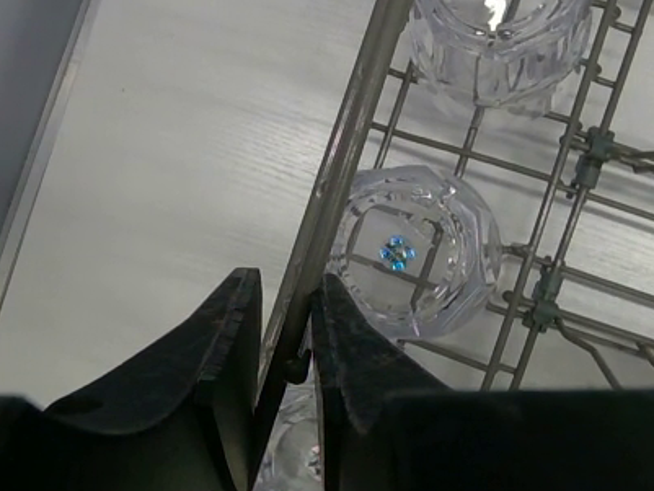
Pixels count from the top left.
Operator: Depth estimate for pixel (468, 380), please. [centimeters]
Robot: 35.9 centimeters
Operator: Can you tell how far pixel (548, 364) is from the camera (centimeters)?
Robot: 36.0 centimeters
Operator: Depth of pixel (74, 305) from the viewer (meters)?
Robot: 0.372 meters
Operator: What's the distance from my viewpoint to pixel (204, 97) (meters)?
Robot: 0.363 meters
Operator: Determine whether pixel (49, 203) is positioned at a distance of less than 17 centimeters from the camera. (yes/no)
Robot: no
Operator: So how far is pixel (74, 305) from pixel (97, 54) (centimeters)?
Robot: 14.8 centimeters
